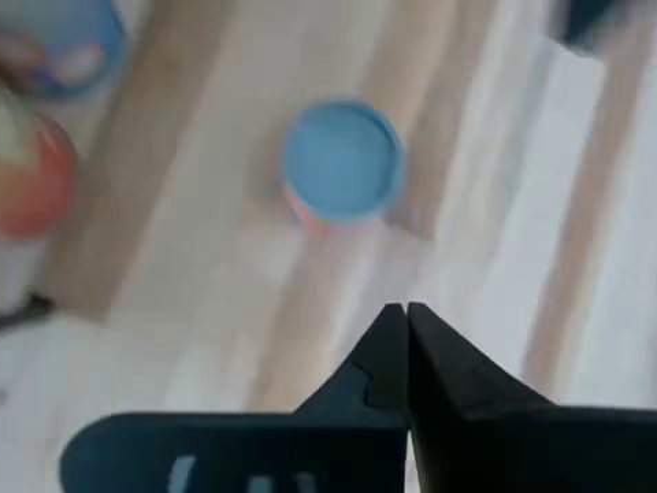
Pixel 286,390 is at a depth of 27.2 cm.
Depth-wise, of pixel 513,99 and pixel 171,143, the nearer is pixel 171,143.
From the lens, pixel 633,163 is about 32.6 cm away.
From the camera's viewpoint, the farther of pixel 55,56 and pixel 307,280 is pixel 307,280.
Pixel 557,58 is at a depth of 31.8 cm.
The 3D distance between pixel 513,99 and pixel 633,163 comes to 11.1 cm.
